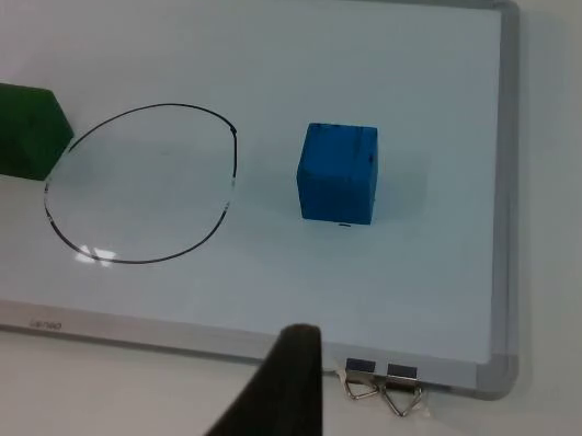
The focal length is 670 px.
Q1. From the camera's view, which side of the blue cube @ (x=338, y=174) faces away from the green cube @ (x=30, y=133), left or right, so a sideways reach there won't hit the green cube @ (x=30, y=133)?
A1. right

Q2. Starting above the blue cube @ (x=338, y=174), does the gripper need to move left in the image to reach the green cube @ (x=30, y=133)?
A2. yes

